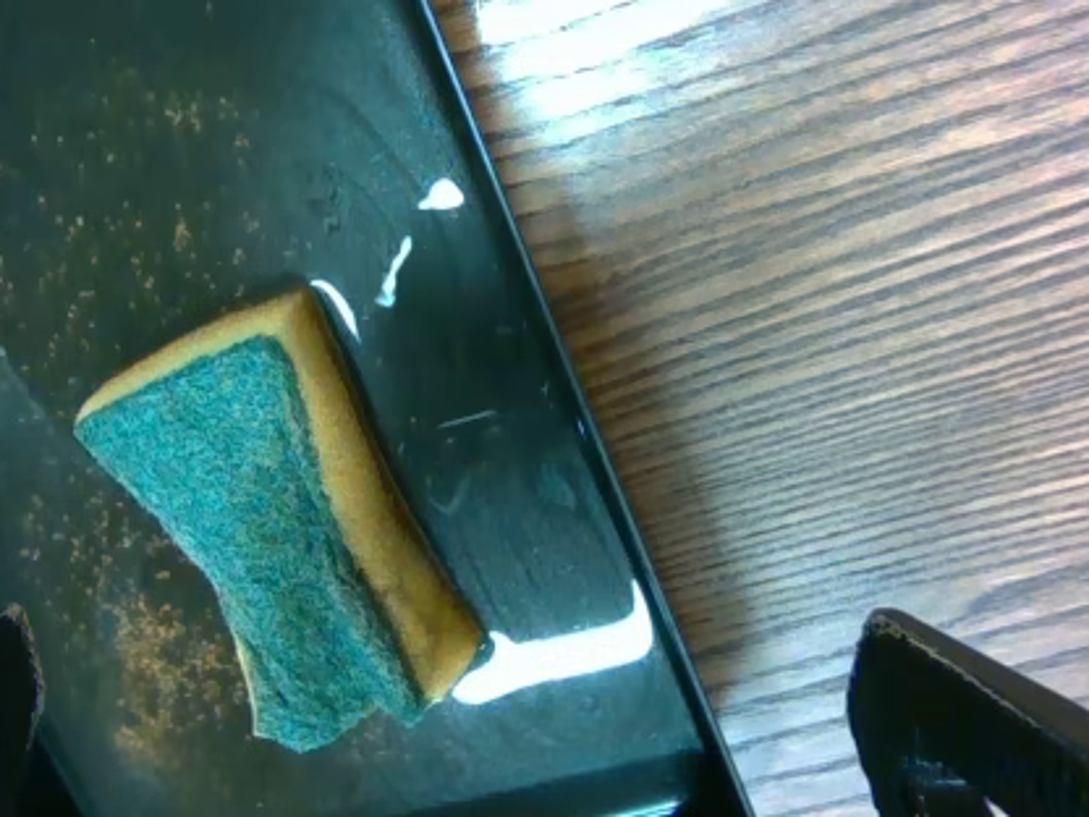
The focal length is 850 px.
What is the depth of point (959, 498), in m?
0.181
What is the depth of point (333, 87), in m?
0.180
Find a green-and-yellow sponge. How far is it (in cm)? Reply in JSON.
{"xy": [278, 532], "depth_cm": 17.7}
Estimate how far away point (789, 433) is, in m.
0.184
